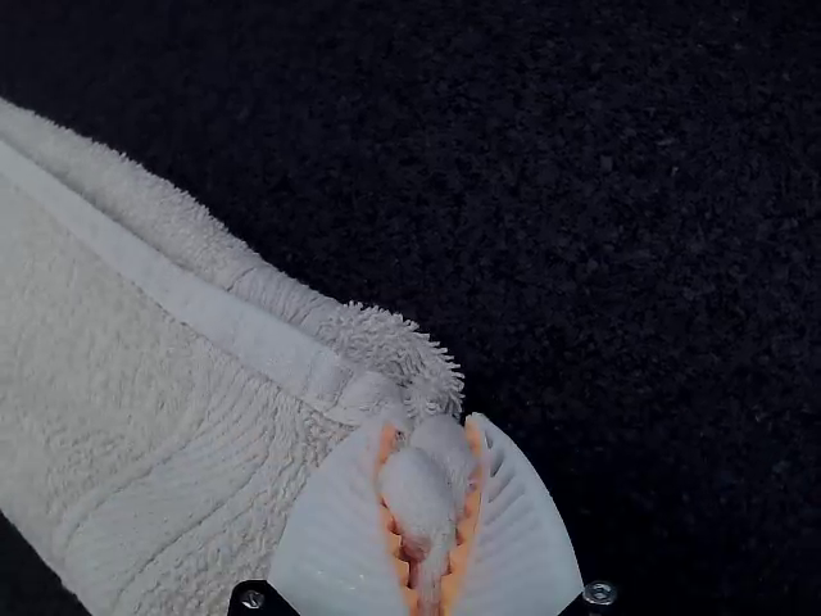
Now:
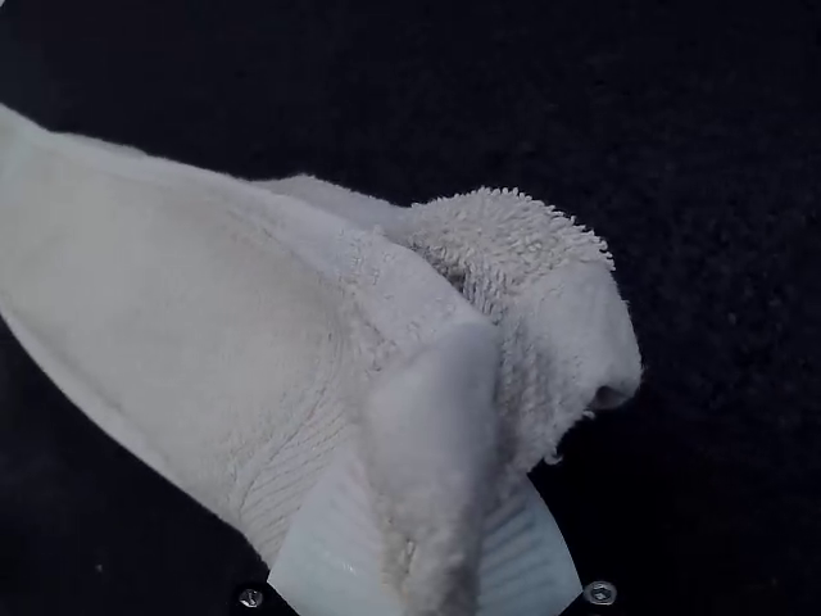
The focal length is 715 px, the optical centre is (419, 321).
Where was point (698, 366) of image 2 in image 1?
[564, 224]
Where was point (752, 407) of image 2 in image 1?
[643, 275]
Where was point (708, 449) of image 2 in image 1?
[584, 333]
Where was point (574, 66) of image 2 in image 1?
out of view
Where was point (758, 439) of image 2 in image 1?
[656, 318]
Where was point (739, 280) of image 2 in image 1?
[616, 118]
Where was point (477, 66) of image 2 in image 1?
out of view
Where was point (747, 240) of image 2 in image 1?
[625, 73]
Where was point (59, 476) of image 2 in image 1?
out of view
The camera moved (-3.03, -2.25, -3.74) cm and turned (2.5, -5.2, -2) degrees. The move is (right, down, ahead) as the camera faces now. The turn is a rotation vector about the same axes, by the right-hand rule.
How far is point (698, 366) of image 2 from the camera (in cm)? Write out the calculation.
Match in image 1: (564, 224)
Lens distortion: too large to triangulate
Depth by eye ≈ 16.5 cm
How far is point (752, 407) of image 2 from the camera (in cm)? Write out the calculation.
Match in image 1: (643, 275)
Lens distortion: too large to triangulate
Depth by eye ≈ 15.6 cm
